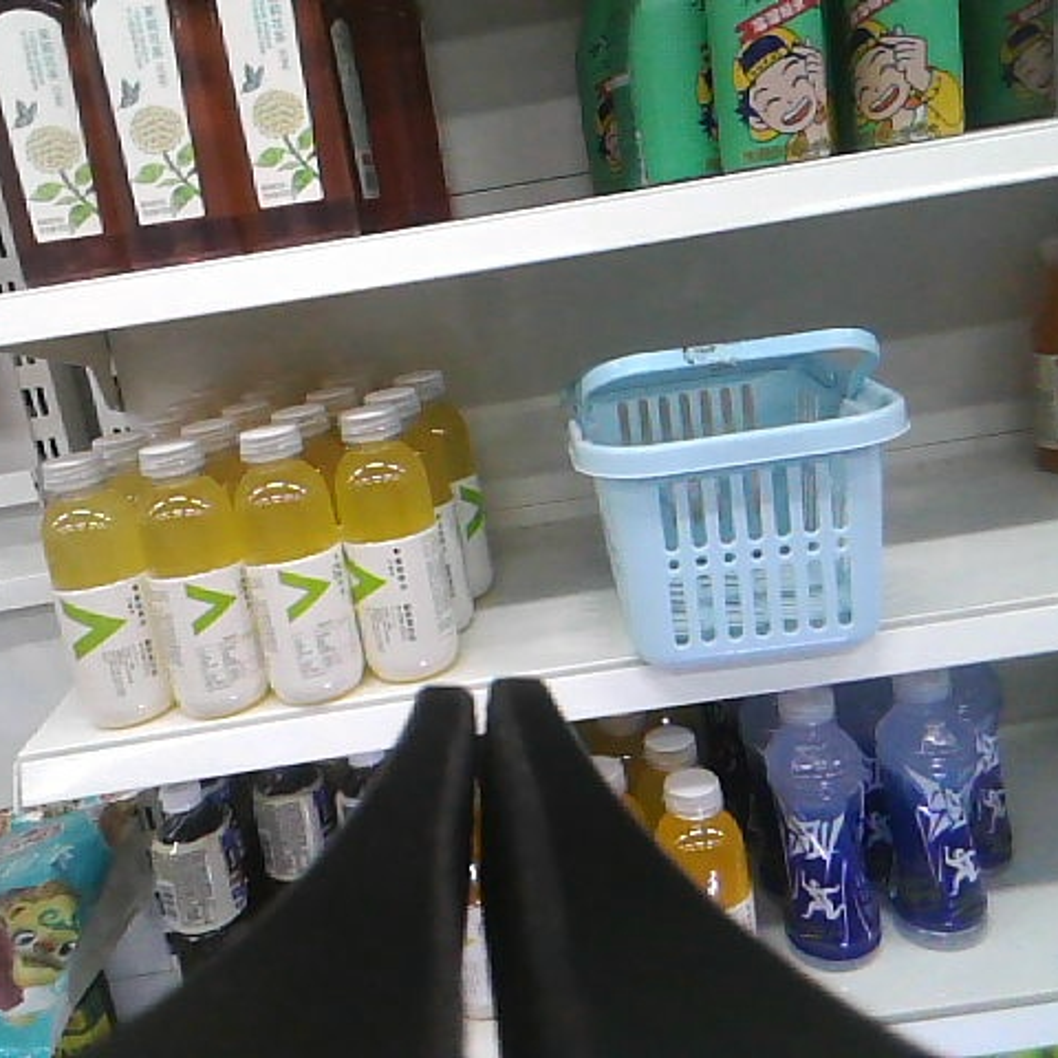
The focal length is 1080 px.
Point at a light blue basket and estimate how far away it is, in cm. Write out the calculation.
Position in the image: (748, 541)
Endpoints: (726, 344), (767, 657)
Apparent span = √((767 − 726)² + (657 − 344)²) = 316 px
Physical span ≈ 19.5 cm
Depth = focal length × physical span ÷ apparent span = 1080 × 19.5 ÷ 316 = 66.6 cm
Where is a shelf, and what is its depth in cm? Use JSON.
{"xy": [538, 591], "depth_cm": 86.6}
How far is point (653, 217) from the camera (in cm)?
63.4
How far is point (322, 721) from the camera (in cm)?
71.5
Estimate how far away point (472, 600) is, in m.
0.823
